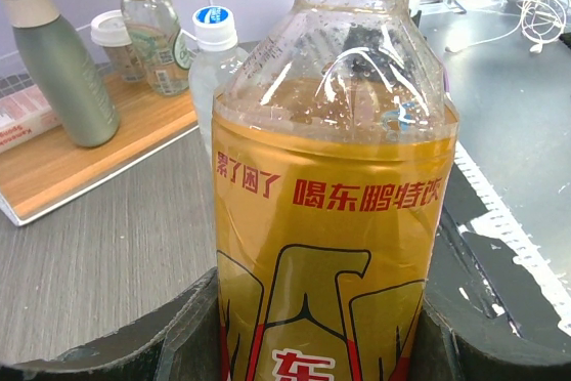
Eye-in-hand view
**Question:** What's the cap at (216, 36)'s width in cm? Tell me briefly.
**Answer:** Best guess: 3.0 cm.

**Question:** Which is farther out, the bottle at (59, 64) or the cap at (216, 36)? Tell me briefly.
**Answer:** I think the bottle.

**Question:** how far the cap at (216, 36) from the bottle at (59, 64)
Measure in cm. Tell me briefly.
**Answer:** Around 23.3 cm, point to point.

